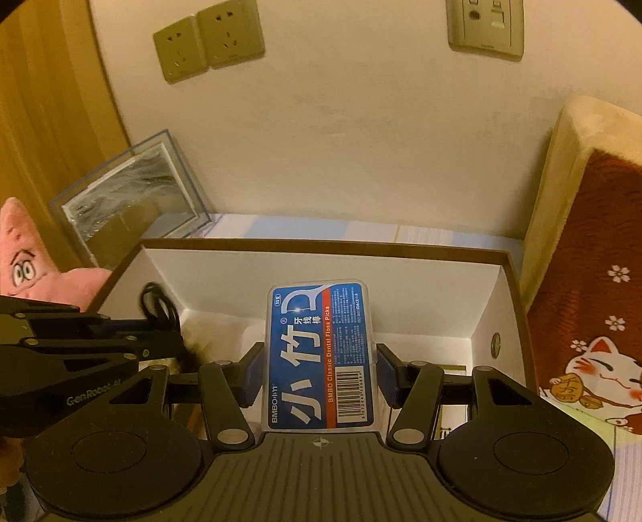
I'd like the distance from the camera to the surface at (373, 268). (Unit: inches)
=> 8.8 inches.
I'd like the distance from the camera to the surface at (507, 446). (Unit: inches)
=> 1.9 inches.
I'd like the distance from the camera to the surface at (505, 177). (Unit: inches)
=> 12.0 inches.
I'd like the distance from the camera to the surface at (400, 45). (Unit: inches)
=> 9.4 inches.
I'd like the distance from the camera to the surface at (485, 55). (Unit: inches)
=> 8.4 inches.
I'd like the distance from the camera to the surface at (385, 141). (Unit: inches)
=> 13.0 inches.
